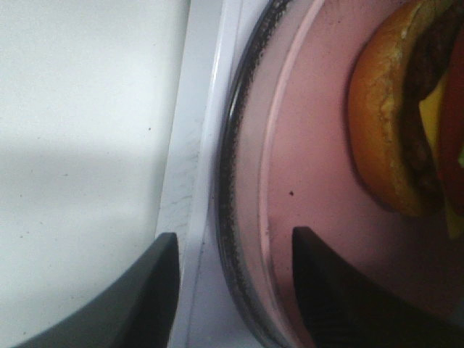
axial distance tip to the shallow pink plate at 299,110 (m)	0.049
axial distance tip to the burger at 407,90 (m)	0.041
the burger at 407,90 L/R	right
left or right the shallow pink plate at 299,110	right
